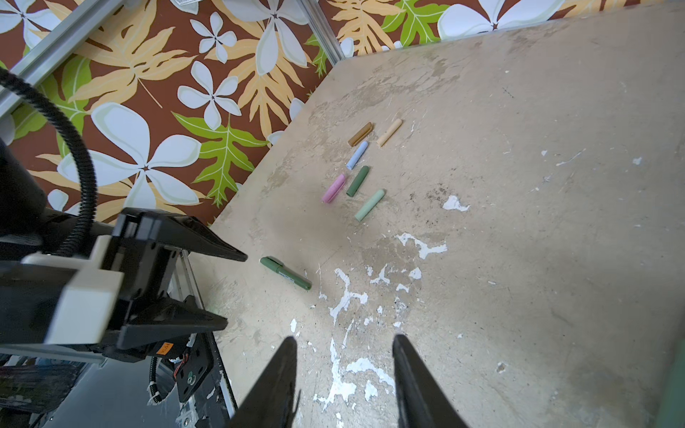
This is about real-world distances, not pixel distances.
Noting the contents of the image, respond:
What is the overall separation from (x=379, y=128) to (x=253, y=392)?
18.17 inches

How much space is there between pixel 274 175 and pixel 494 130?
47.2cm

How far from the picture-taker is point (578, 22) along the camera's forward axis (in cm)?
34.3

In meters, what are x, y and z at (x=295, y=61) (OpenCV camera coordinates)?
(-0.140, -0.429, 0.730)

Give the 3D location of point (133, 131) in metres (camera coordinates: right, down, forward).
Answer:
(-0.474, -0.174, 0.547)

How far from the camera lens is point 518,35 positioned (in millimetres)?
393

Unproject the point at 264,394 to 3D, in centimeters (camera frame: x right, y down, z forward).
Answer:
(-2.1, 4.7, 6.7)

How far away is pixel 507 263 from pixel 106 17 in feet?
2.529

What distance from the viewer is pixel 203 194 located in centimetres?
67.9

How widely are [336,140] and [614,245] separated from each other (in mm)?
446

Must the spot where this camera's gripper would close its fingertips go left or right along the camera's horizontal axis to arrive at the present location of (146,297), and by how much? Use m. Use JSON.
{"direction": "left", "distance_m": 0.181}

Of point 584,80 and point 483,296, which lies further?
point 584,80

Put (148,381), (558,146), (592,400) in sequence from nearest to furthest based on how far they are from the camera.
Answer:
(592,400), (558,146), (148,381)

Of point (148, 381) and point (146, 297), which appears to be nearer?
point (146, 297)

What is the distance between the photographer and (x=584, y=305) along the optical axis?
0.201 m

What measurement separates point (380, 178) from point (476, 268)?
0.648ft

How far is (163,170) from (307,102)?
0.423 m

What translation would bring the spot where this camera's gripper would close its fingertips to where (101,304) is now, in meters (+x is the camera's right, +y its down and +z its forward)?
(-0.137, -0.002, 0.043)

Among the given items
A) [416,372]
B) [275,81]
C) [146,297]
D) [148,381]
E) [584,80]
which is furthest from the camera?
[275,81]

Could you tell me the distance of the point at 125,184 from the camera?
1.854 feet

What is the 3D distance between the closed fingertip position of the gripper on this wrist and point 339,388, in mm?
227

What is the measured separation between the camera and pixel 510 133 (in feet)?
1.036

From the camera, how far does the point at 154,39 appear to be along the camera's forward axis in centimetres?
52.6

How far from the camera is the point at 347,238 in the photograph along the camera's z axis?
378 millimetres

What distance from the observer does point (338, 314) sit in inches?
12.66

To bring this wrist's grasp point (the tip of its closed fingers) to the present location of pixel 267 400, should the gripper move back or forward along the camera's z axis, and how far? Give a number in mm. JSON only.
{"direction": "back", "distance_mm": 30}

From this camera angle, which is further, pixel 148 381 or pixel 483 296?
pixel 148 381
